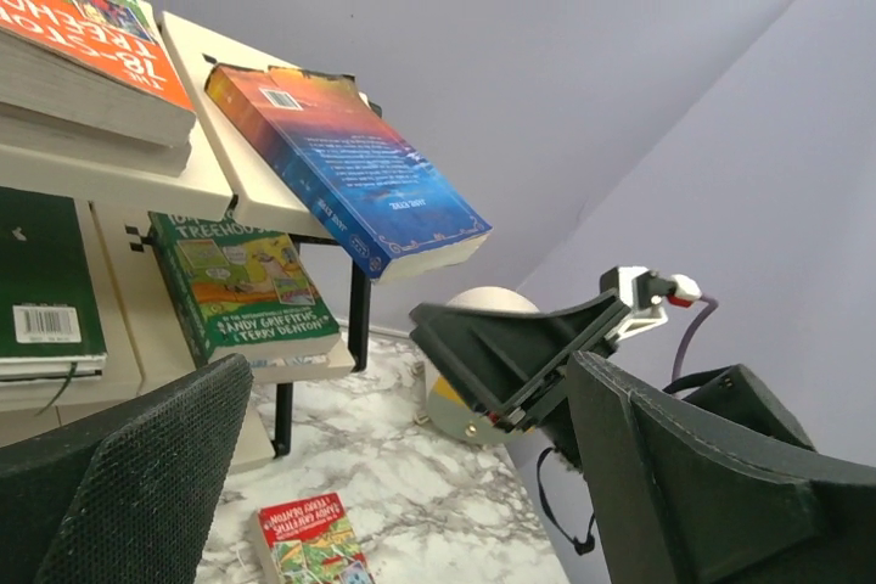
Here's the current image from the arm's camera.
- How far forward along the gripper's pointing direction does the green book at [254, 313] sit relative to the gripper's fingertips? Roughly is fine.
- Roughly 23 centimeters.
- Would you say the green book at [254, 313] is left or right of the gripper?
- Left.
